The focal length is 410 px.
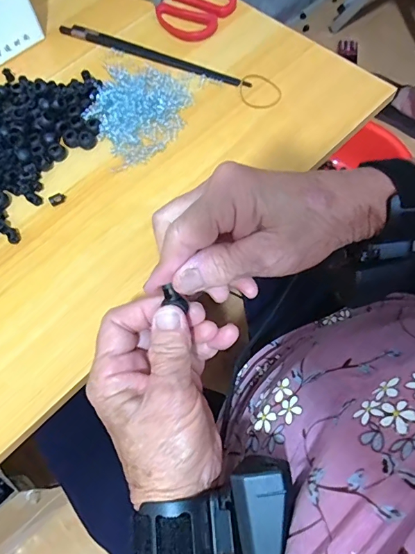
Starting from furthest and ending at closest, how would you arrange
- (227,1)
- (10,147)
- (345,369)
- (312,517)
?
(227,1) → (10,147) → (345,369) → (312,517)

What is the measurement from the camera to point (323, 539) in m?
0.202

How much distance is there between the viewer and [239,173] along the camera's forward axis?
0.756 feet

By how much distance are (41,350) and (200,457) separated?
6.92 inches

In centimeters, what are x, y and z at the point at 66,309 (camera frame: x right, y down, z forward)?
(-12.3, 2.9, 35.9)

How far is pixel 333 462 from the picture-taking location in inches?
8.87

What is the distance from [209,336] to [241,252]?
0.073m

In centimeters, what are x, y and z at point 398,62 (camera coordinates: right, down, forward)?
(53.8, -60.4, 115.8)

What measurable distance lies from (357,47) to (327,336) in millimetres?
1174

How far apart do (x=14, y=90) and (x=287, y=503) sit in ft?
1.569

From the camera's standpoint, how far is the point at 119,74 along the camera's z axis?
467 mm

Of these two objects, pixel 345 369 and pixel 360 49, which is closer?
pixel 345 369

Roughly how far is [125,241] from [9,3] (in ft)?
1.030

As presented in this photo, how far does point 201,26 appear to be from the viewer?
49.5 centimetres

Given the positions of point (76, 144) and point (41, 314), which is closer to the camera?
point (41, 314)

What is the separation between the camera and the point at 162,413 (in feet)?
0.753

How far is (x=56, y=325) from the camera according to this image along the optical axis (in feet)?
1.156

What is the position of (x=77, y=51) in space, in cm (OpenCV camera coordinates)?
(-15.6, -27.0, 49.3)

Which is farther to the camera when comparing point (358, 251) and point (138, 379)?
point (358, 251)

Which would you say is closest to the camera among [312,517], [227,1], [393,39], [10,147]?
[312,517]

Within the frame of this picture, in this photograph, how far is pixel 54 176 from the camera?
0.417 m

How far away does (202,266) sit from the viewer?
0.811ft

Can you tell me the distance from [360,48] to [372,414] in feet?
4.167
